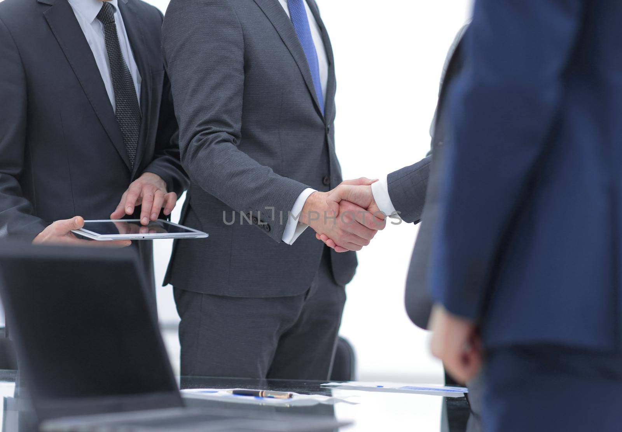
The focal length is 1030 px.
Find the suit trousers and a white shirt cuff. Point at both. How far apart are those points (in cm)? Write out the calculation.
Suit trousers: at (262, 332), depth ≈ 240.5 cm
White shirt cuff: at (294, 218), depth ≈ 231.8 cm
Difference in the image plane ≈ 27.7 cm
Depth difference = 240.5 - 231.8 = 8.7 cm
Distance = √(difference in the image plane² + depth difference²) = √(27.7² + 8.7²) = 29.0 cm
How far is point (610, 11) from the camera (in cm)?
142.1
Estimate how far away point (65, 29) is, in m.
2.434
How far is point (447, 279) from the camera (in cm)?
141.4
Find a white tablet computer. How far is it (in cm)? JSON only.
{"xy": [136, 230], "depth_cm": 222.9}
